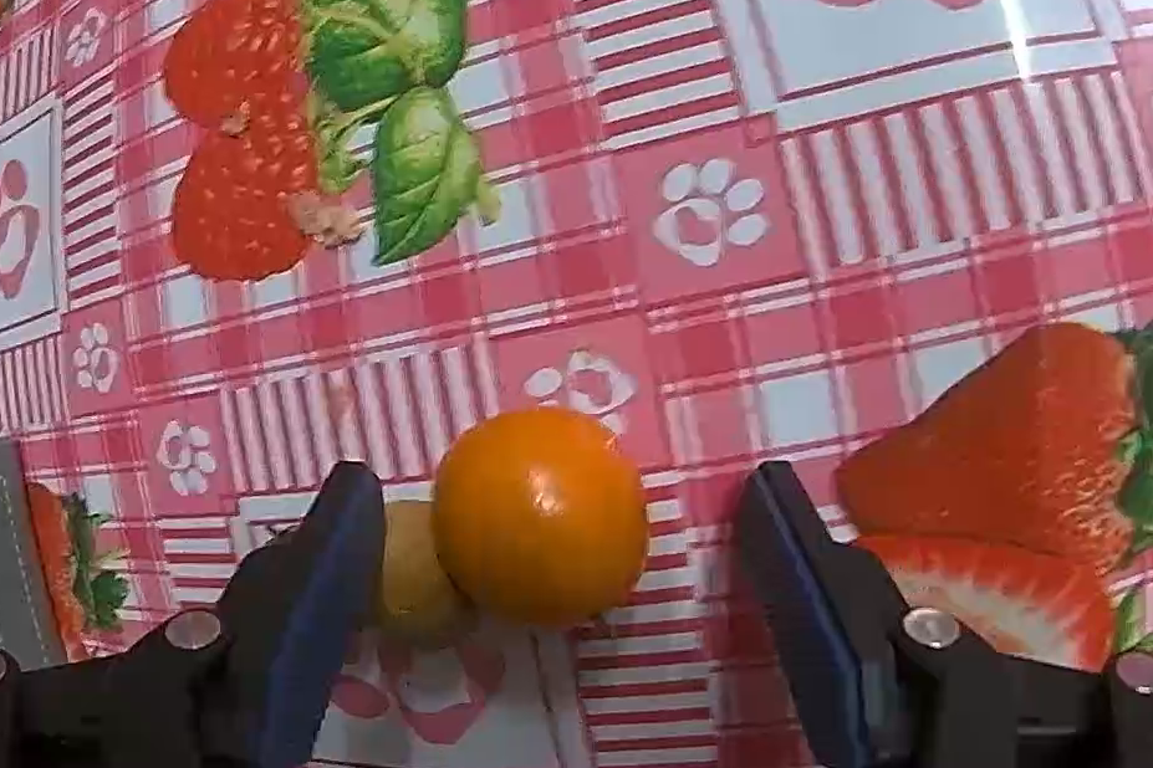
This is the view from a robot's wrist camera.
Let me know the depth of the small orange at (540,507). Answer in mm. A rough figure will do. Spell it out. One hundred eleven millimetres
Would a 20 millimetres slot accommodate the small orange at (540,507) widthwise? No
